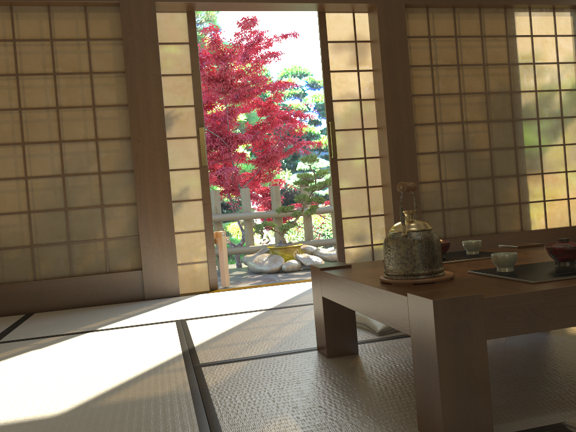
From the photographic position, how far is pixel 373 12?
4594 millimetres

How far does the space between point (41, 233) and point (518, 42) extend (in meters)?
4.34

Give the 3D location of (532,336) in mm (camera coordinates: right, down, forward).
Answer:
(971, 479, 2185)

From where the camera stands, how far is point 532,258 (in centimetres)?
193

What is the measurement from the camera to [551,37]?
5.03m

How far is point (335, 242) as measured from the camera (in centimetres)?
723

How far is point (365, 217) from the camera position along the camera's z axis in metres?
4.69

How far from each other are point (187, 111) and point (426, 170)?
207 centimetres

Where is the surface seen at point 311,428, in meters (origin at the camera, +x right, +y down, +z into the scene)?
(0.06, 0.56, 1.45)

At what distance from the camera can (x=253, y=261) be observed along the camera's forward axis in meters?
6.24

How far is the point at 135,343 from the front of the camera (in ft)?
8.63

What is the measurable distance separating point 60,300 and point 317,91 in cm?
801

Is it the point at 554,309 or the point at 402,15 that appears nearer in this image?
the point at 554,309

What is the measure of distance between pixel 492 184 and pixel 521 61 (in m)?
1.16

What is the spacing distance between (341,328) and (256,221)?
8.72 metres

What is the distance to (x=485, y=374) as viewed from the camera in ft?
4.20

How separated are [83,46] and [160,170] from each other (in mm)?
1084

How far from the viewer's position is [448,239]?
470 centimetres

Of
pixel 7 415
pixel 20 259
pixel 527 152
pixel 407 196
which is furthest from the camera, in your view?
pixel 527 152

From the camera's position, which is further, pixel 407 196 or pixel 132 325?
pixel 407 196

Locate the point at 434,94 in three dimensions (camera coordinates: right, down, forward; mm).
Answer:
(1267, -1050, 4734)

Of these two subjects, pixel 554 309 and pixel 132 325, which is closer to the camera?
pixel 554 309

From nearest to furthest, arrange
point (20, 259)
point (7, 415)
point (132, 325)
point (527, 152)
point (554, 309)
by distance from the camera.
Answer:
point (554, 309)
point (7, 415)
point (132, 325)
point (20, 259)
point (527, 152)
